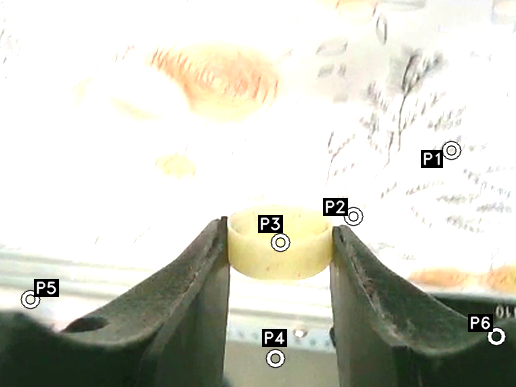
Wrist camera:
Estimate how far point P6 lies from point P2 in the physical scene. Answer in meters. 0.174 metres
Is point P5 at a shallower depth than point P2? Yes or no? No
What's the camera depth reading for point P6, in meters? 0.040 metres
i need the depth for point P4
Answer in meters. 0.451 metres
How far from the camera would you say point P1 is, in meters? 0.165 metres
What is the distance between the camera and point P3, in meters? 0.136 metres
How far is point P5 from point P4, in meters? 0.208 metres
